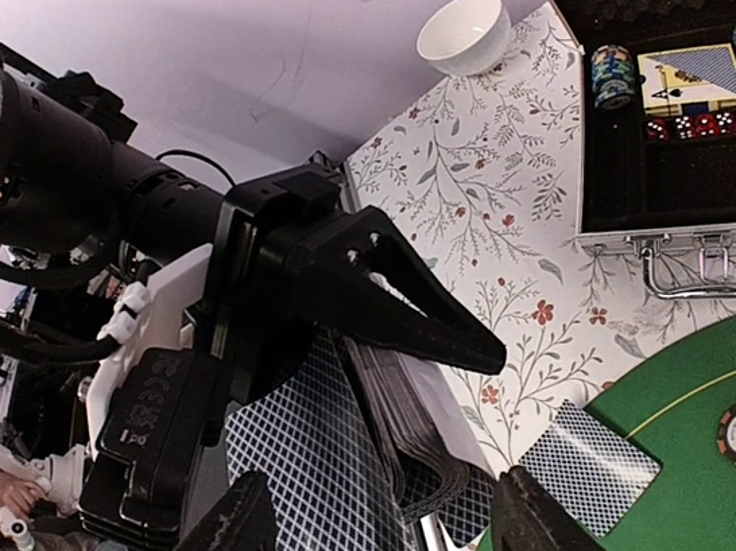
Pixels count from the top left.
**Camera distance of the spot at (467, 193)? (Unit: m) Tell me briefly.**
Estimated at 0.447 metres.

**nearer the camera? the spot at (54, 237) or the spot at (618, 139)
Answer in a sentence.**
It looks like the spot at (54, 237) is nearer.

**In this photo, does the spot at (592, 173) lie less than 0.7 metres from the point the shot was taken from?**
Yes

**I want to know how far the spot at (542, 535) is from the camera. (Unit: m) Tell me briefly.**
Depth: 0.064 metres.

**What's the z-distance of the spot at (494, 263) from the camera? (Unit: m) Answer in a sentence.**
The camera is 0.394 metres from the spot at (494, 263).

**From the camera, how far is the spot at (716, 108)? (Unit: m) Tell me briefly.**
0.275 metres from the camera.

